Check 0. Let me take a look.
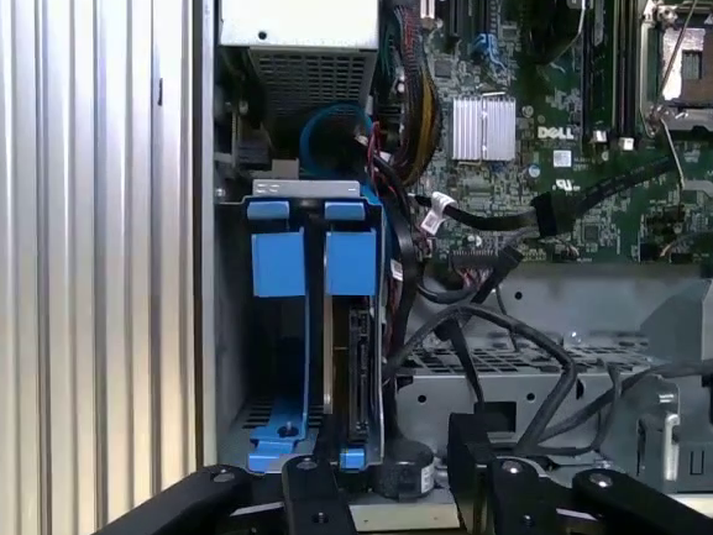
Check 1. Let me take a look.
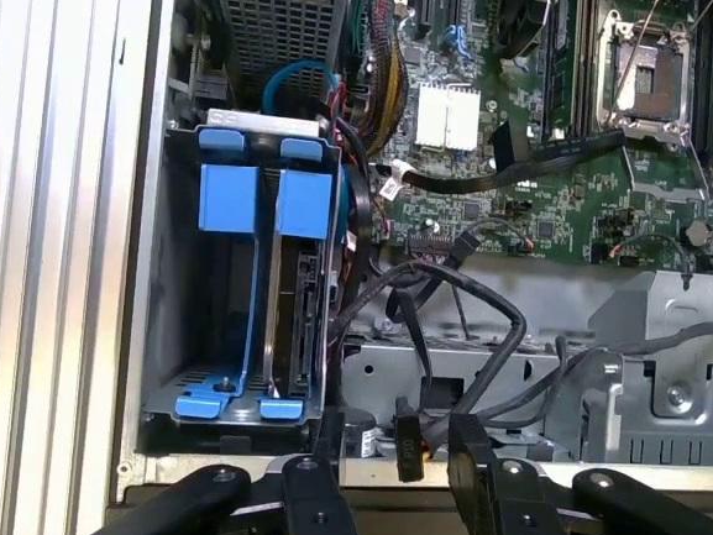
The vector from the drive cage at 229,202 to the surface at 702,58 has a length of 15.4 inches.
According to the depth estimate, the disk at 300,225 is 7.7 inches from the camera.
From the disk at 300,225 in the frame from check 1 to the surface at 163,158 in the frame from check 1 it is 2.2 inches.
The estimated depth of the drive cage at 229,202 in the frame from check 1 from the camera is 7.6 inches.
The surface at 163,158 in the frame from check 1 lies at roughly 7.3 inches from the camera.
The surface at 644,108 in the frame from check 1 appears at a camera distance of 14.4 inches.
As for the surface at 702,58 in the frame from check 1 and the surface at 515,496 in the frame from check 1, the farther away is the surface at 702,58 in the frame from check 1.
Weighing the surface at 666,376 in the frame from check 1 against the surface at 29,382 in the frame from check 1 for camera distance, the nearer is the surface at 666,376 in the frame from check 1.
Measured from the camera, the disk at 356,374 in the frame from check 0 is 8.2 inches away.
